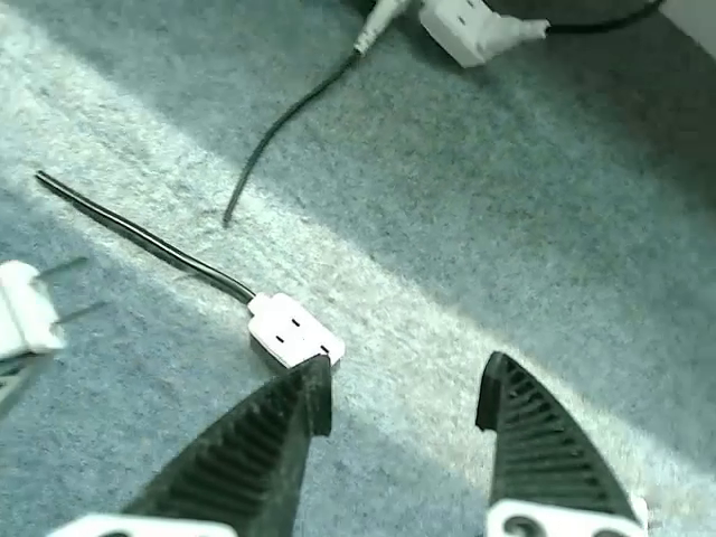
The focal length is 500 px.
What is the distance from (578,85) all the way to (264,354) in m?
0.26

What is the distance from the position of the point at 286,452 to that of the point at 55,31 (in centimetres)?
27.8

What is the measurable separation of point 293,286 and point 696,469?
0.29 metres

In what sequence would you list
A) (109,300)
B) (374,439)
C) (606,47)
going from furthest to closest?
1. (606,47)
2. (374,439)
3. (109,300)

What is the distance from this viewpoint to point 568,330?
322 millimetres

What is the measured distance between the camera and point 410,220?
303mm

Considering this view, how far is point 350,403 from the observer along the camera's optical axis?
29.2 cm

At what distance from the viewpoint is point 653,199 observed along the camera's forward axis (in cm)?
33.8

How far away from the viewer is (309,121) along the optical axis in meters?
0.29

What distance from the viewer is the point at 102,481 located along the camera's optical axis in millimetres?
262

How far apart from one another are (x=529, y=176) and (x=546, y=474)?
0.27m

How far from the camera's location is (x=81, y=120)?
0.27 metres

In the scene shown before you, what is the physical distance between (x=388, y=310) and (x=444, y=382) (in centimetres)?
5.6

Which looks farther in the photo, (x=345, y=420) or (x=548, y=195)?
(x=548, y=195)

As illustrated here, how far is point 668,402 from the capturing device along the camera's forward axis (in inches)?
13.18

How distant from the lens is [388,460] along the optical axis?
296 millimetres

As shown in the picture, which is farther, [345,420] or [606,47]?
[606,47]

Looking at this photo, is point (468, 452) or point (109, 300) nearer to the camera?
point (109, 300)

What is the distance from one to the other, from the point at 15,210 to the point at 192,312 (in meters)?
0.10

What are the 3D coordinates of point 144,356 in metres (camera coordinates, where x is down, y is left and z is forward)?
(0.045, 0.119, 0.267)

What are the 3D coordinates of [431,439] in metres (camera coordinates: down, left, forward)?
(0.101, -0.036, 0.301)

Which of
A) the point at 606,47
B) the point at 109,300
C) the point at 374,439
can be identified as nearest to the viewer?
the point at 109,300

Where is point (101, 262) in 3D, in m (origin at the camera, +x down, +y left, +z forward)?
(-0.004, 0.141, 0.265)
